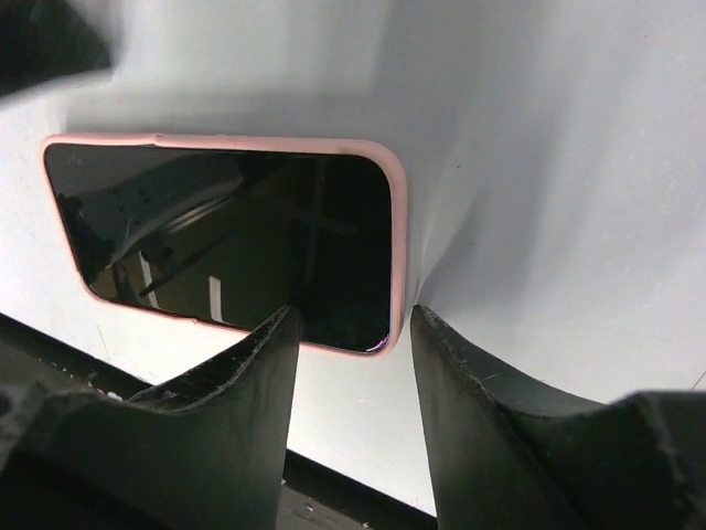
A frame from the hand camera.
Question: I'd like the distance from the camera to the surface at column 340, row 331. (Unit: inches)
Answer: Maybe 6.2in.

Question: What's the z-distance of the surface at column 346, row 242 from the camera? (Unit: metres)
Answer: It's 0.142m away.

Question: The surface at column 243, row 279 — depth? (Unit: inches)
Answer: 6.5in, roughly.

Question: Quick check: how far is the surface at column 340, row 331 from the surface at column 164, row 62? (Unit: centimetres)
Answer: Roughly 11.6cm.

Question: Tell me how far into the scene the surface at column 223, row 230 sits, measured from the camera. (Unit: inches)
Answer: Approximately 6.3in.

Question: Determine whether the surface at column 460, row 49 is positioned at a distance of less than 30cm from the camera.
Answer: Yes

